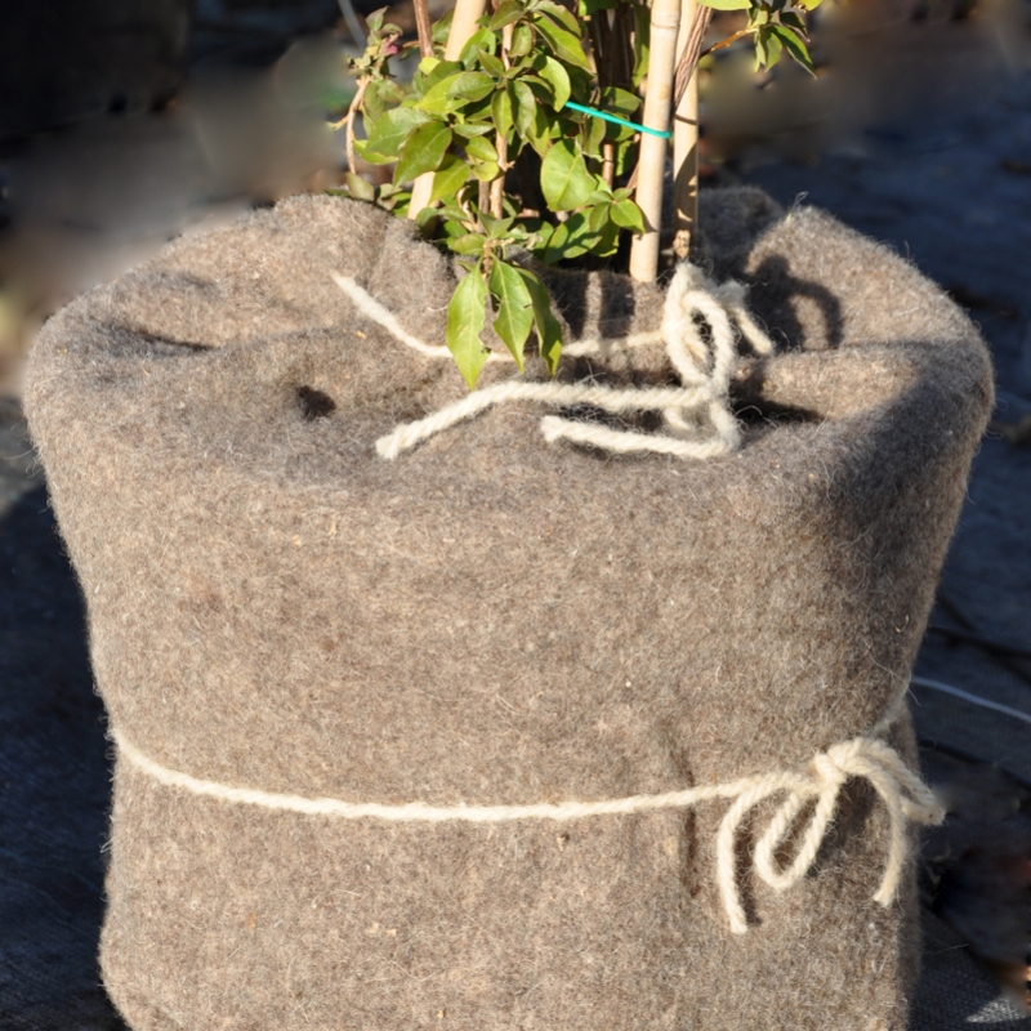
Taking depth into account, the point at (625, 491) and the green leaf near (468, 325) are 11.9 cm apart.
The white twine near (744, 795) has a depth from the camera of 88.1 cm.
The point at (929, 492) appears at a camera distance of 89.6 cm.
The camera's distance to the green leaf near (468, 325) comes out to 88.3 cm.
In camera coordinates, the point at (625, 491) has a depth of 82.3 cm.
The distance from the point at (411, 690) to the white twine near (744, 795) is 16.2 cm.
